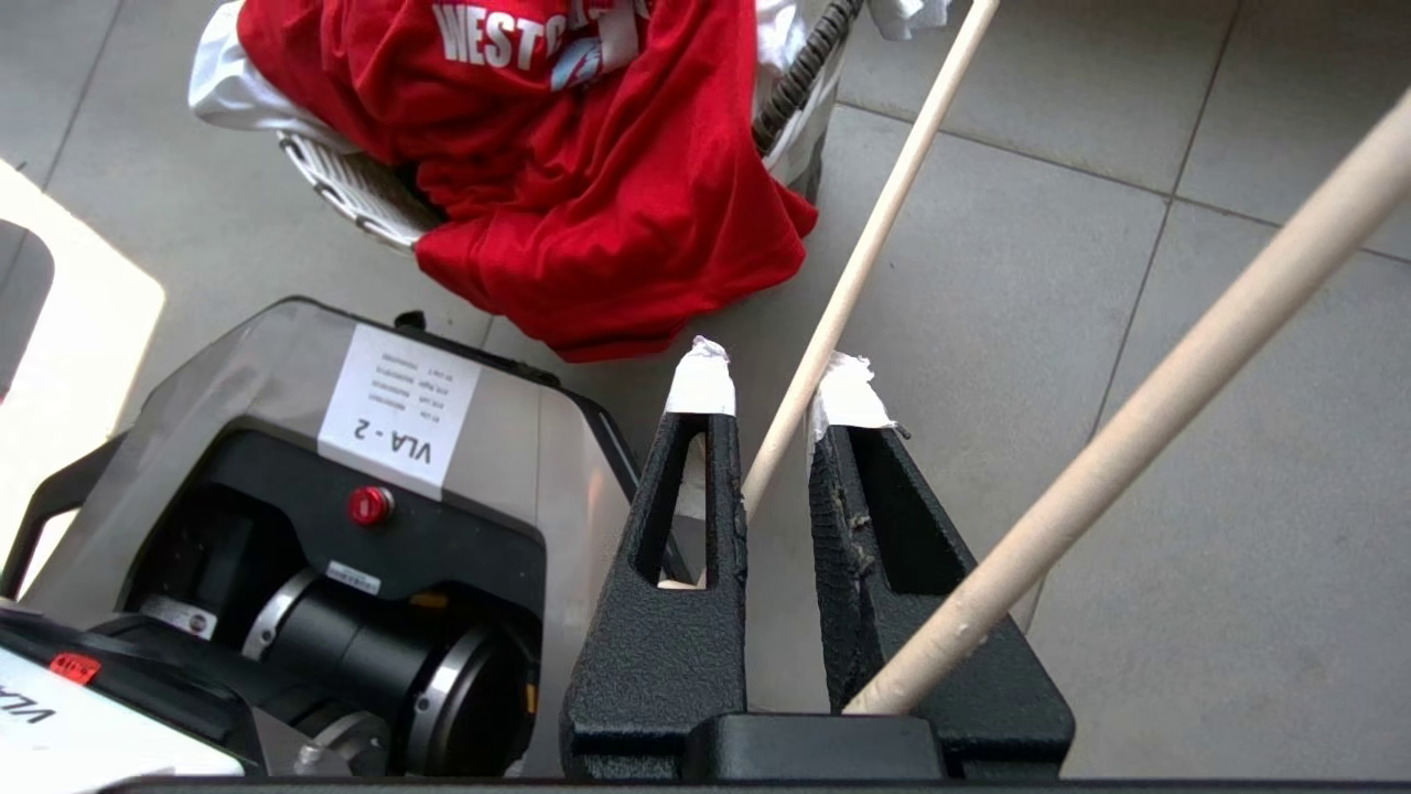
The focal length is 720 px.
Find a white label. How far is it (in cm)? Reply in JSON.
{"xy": [404, 389], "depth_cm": 49.2}
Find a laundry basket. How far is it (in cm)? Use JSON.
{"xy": [355, 183], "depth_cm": 46.0}
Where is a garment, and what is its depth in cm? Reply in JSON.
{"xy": [624, 224], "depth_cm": 37.3}
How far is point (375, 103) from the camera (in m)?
0.379
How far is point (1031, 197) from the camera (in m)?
0.676
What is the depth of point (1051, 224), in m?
0.672
